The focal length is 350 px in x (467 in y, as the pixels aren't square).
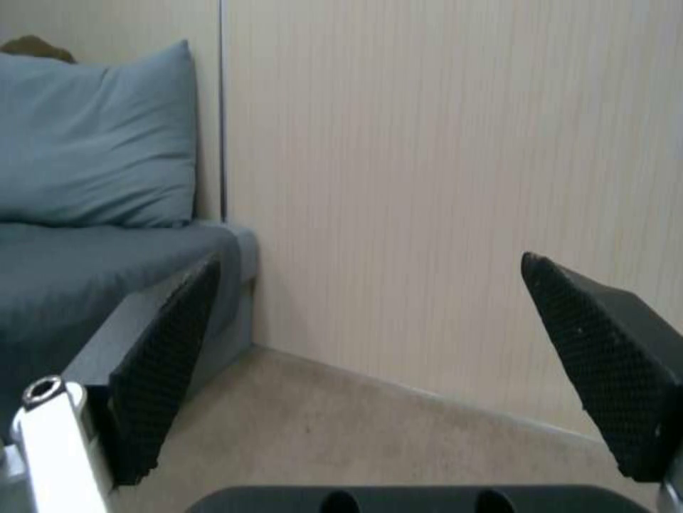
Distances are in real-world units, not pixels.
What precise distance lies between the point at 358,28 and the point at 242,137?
40.4cm

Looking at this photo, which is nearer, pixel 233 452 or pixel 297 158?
pixel 233 452

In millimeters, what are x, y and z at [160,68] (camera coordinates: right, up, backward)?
(-512, 398, -975)

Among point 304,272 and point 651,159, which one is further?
point 304,272

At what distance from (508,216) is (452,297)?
189mm

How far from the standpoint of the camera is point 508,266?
0.783 m

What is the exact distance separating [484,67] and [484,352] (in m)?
0.488

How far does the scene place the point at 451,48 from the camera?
75.0 centimetres

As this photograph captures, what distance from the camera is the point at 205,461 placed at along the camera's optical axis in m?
0.682

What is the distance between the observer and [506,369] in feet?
2.709

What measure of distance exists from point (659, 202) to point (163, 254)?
98.5 cm

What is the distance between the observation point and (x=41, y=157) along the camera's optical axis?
86.8 cm

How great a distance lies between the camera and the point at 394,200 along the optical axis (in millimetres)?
860

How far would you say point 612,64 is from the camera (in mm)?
647

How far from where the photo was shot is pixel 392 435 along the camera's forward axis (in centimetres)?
78.0

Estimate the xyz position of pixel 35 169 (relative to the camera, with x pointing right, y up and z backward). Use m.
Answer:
(-0.758, 0.164, -0.856)

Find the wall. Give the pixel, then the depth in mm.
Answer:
[427,179], 820 mm

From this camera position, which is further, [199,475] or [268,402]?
[268,402]
